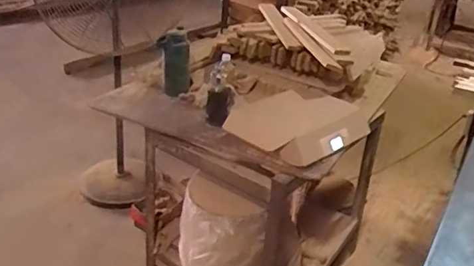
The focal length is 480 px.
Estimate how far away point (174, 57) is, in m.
1.784
